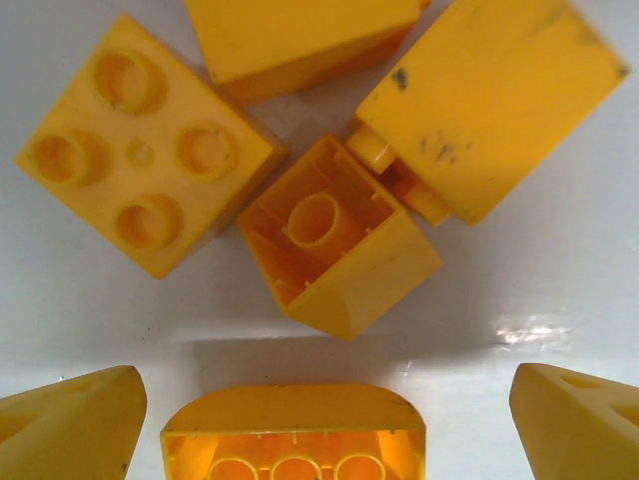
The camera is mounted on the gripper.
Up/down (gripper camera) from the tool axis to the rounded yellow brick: down
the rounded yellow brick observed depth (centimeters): 9
